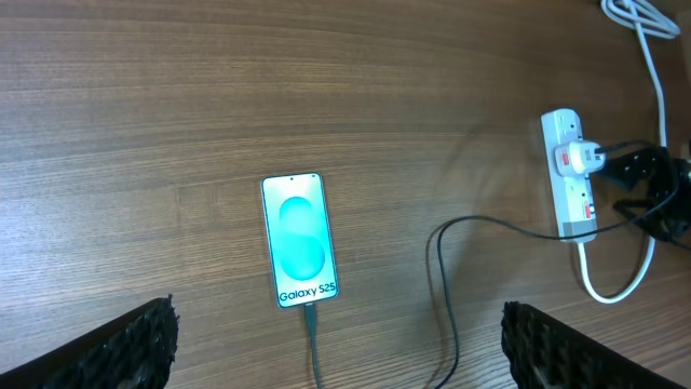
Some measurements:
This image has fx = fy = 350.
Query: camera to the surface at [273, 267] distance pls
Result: 39 cm.
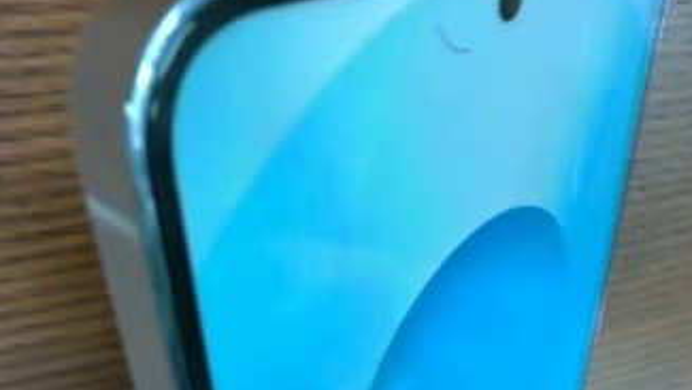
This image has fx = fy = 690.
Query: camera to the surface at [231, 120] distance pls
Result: 5 cm.
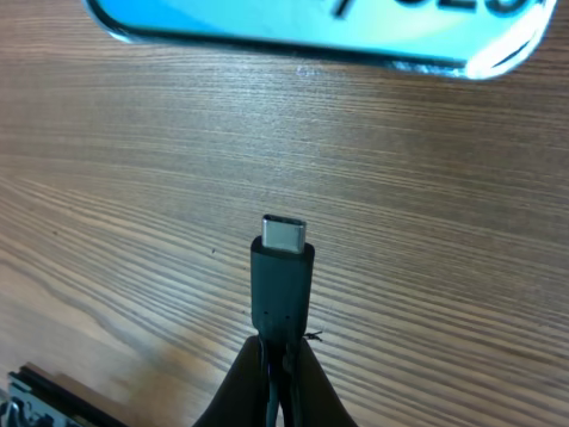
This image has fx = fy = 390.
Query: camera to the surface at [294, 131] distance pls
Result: 26 cm.
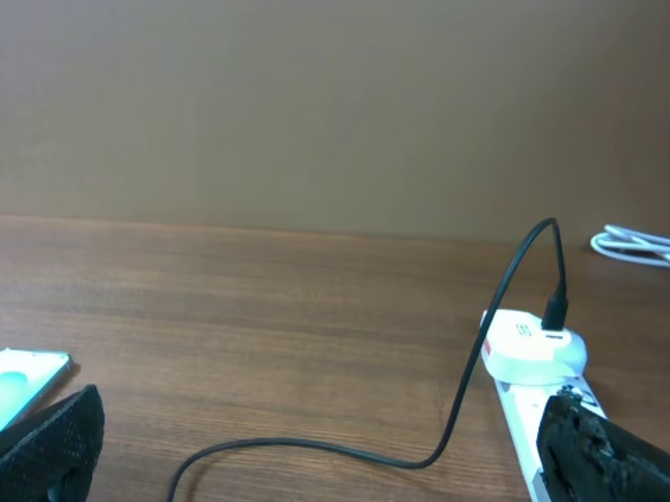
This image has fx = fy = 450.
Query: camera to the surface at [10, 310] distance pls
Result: 44 cm.
